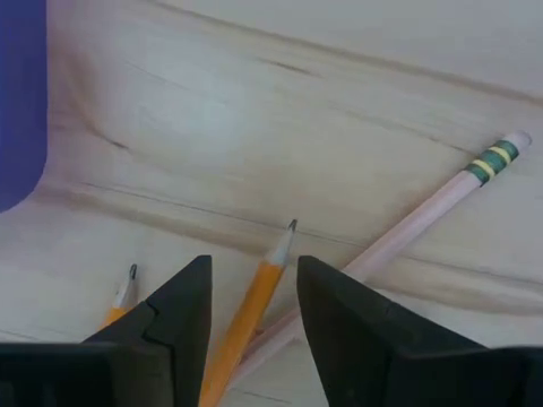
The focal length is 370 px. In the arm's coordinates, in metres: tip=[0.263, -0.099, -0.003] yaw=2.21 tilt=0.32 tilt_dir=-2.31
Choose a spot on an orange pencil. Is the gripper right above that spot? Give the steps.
Orange pencil: at (248, 311)
Where the gripper would land: (255, 257)
Gap right in the picture ≈ -0.002 m
Gap up in the picture ≈ -0.018 m
Picture right, in the arm's axes = (cos(yaw), sin(yaw)) = (cos(2.21), sin(2.21)) = (-0.597, 0.803)
Picture up, in the arm's axes = (-sin(yaw), cos(yaw)) = (-0.803, -0.597)
Move = gap right · picture right + gap up · picture up = -0.002 · (-0.597, 0.803) + (-0.018) · (-0.803, -0.597) = (0.016, 0.009) m
Target = tip + move = (0.263, -0.099) + (0.016, 0.009) = (0.279, -0.090) m
Distance to move = √(0.016² + 0.009²) = 0.018 m
Lined up (within 0.02 m)? 0.018 < 0.02, so yes
